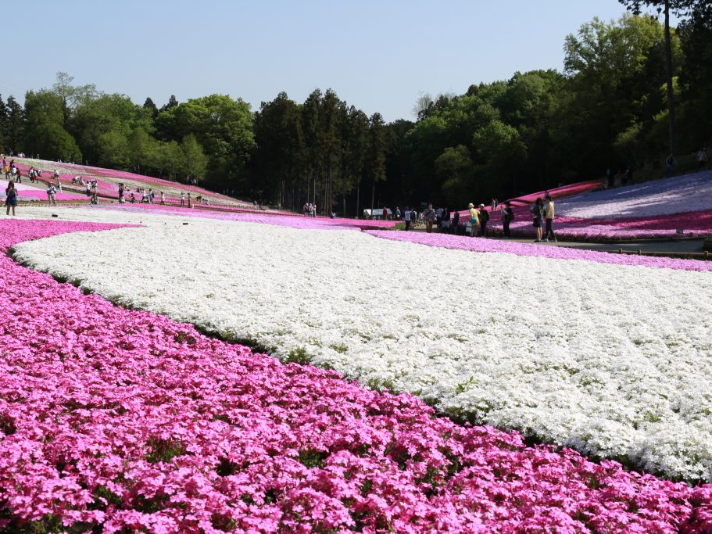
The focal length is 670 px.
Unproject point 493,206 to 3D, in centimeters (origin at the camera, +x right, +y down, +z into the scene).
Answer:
(1334, -591, 6457)

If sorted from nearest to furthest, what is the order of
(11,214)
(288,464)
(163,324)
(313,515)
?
(313,515) < (288,464) < (163,324) < (11,214)

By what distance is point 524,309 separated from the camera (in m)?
14.6

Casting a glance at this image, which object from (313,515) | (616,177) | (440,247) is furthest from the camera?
(616,177)

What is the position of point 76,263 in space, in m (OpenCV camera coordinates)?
(-8.04, -0.09, 19.12)

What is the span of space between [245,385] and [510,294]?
934cm

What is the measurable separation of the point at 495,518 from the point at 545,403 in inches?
131

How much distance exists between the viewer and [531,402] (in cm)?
855

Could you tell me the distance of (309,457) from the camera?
22.6ft

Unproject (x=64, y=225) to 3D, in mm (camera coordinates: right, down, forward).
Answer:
(-13679, -1944, 31243)

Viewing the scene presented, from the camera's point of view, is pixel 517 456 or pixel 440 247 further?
pixel 440 247

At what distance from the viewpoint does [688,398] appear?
28.8ft

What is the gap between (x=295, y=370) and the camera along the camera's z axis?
9867mm

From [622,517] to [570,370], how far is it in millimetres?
4817

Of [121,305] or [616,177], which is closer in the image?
[121,305]

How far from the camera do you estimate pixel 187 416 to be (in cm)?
736

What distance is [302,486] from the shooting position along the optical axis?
5.84 m

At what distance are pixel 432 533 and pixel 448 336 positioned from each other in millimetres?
7167

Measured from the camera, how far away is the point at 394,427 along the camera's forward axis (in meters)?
7.63

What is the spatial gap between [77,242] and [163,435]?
64.6 feet

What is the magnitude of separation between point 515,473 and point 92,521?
3.90 meters

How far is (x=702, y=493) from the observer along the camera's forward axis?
6220 mm

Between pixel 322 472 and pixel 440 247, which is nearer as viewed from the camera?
pixel 322 472
